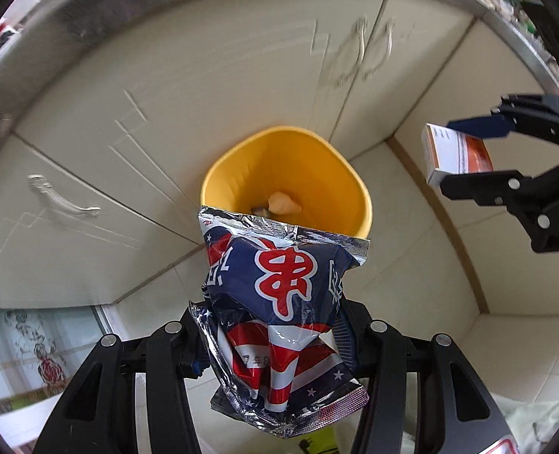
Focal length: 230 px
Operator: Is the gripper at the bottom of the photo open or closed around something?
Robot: The gripper is closed around a shiny, crinkled packet.
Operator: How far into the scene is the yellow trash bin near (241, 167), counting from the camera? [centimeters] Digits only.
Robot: 36.8
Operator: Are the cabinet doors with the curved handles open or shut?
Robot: The cabinet doors are shut.
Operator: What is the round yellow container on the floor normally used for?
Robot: It is normally used for holding trash or other items.
